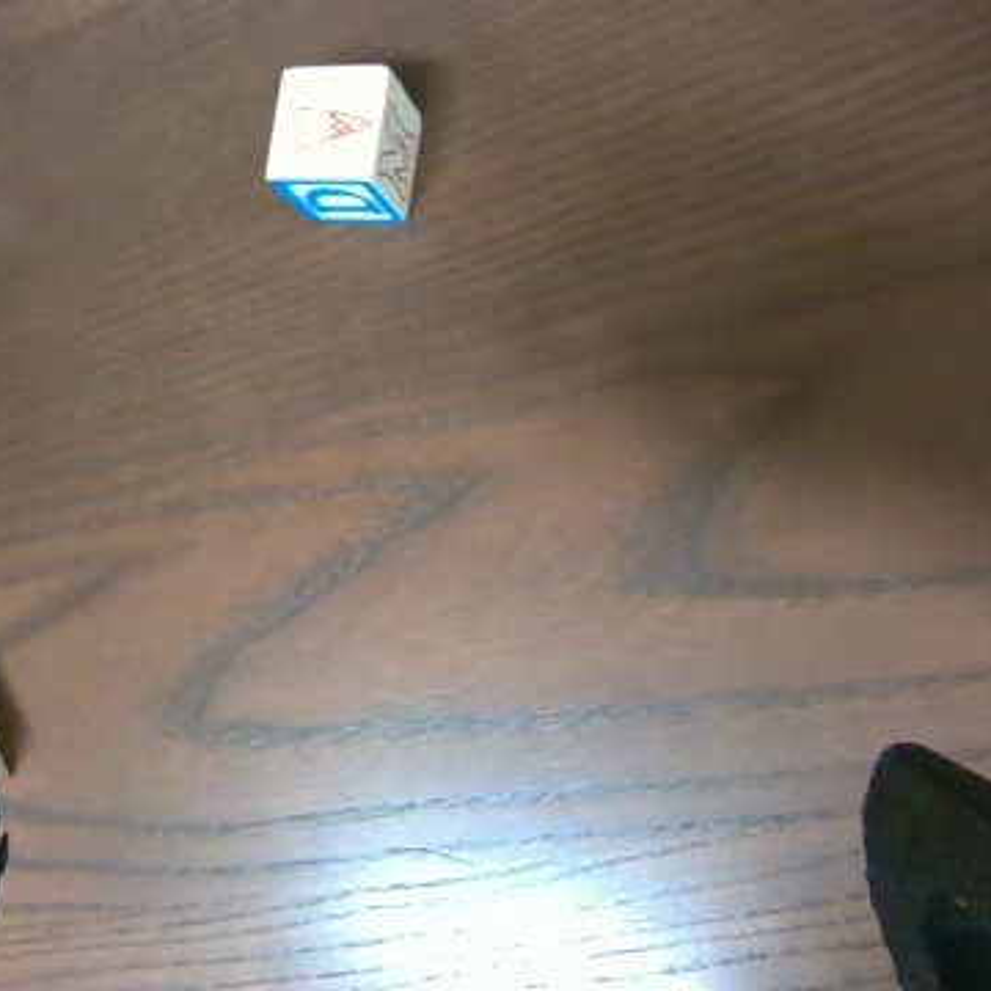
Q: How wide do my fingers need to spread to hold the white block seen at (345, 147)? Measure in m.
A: Approx. 0.039 m.
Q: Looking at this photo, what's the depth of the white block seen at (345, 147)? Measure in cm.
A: Approx. 22.3 cm.
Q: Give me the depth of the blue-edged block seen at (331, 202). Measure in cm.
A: Approx. 23.8 cm.
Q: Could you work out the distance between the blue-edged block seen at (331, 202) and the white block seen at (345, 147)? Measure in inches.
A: Approx. 0.7 in.
